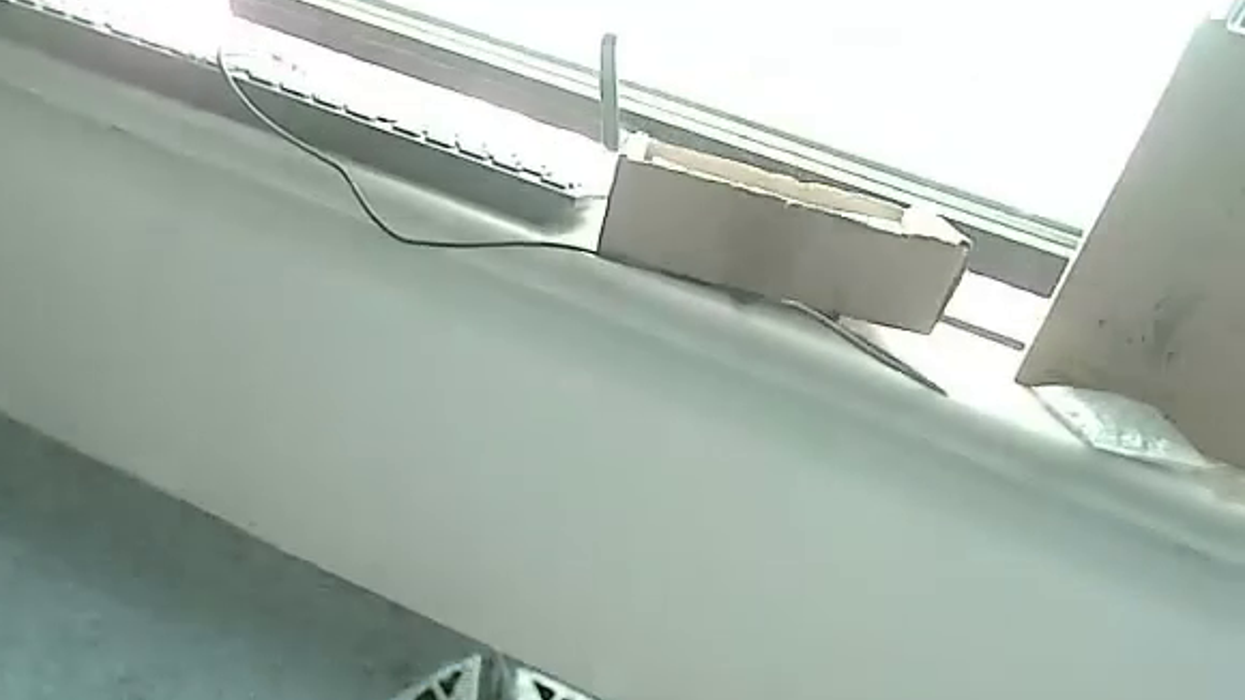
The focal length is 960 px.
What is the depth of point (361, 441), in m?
0.61
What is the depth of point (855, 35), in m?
0.64
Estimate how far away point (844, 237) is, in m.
0.45
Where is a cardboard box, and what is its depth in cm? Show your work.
Location: (773, 232)
Endpoints: (611, 194), (958, 282)
Apparent span = √((958 - 611)² + (282 - 194)²) = 358 px
Actual span ≈ 17.0 cm
Distance from the camera = focal length · actual span / apparent span = 960 · 17.0 / 358 = 45.6 cm
